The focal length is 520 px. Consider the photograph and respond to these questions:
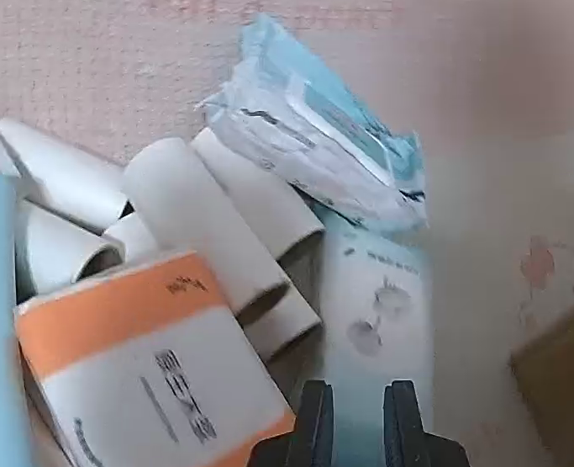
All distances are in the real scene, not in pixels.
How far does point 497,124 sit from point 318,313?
0.312 metres

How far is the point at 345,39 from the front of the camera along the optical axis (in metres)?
0.385

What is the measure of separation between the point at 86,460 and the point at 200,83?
26.1 centimetres

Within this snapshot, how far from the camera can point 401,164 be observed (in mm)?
356

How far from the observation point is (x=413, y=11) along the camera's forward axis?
396 mm

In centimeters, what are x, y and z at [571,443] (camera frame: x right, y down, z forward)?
(18.4, 13.8, 28.1)

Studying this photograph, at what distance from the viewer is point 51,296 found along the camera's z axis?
0.186m

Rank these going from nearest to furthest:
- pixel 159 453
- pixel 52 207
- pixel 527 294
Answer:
pixel 159 453 → pixel 52 207 → pixel 527 294

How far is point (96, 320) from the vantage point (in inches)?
7.35

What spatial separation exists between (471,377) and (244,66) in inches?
10.07

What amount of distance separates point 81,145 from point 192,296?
171mm

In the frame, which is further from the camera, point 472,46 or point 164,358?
point 472,46

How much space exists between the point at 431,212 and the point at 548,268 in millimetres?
119

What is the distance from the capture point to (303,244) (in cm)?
31.2

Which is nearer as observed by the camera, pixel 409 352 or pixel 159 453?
pixel 159 453

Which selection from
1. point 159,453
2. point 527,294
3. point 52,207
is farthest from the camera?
point 527,294

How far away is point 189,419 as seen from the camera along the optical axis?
18.2 cm

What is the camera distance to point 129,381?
0.589 ft

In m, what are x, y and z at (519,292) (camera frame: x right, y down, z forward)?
(0.186, 0.046, 0.382)

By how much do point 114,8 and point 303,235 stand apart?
0.622 ft

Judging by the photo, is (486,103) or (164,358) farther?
(486,103)

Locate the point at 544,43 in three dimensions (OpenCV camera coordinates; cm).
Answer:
(25.4, -20.0, 45.4)

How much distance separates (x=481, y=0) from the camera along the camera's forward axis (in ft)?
1.347
